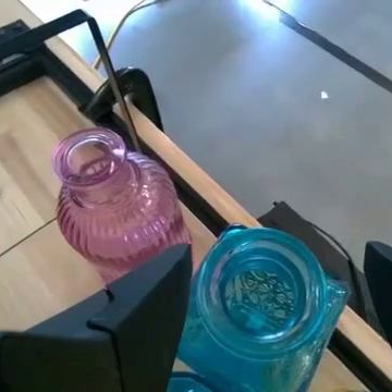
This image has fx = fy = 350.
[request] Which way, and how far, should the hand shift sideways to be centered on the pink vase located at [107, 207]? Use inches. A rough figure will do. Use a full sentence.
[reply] Measured sideways from the fingers, the position of the pink vase located at [107, 207] is 3 inches left.
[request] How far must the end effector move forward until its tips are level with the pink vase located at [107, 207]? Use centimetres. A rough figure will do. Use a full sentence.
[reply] Only counting the approach direction, the pink vase located at [107, 207] is forward of the fingertip plane by 5 centimetres.
